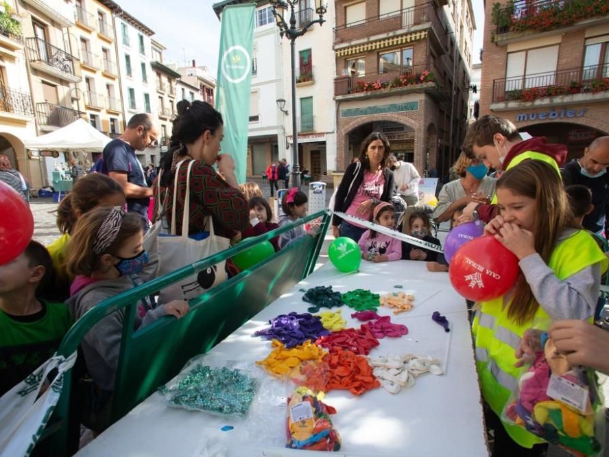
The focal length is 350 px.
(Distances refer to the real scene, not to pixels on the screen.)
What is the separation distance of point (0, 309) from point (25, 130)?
20.6 meters

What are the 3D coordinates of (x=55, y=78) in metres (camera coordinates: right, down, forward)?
(-14.00, -8.43, 19.00)

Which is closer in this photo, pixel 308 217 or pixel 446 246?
pixel 446 246

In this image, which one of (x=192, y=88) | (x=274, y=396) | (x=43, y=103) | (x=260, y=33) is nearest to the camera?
(x=274, y=396)

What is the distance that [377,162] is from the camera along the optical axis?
147 inches

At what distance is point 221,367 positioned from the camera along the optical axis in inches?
60.1

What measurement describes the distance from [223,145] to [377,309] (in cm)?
399

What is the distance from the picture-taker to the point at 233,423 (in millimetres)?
1206

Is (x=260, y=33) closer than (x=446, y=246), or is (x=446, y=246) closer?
(x=446, y=246)

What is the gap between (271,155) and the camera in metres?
25.2

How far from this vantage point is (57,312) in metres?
1.49

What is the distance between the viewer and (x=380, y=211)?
12.1 feet

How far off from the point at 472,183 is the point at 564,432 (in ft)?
9.51

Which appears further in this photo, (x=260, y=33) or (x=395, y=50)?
(x=260, y=33)

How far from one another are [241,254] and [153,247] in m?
0.58

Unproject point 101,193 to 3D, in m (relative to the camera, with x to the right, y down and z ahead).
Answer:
(-1.28, -0.22, 2.14)

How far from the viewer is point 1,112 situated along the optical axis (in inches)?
592

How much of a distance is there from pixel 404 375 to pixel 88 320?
1210 mm

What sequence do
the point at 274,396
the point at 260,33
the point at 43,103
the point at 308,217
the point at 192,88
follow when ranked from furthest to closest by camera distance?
the point at 192,88
the point at 260,33
the point at 43,103
the point at 308,217
the point at 274,396

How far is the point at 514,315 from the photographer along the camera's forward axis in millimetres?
1381

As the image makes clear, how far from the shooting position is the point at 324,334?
1.83 metres

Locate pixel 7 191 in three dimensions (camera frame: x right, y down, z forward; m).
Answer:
(-0.92, -0.11, 1.04)

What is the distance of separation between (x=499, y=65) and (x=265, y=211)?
52.6 feet
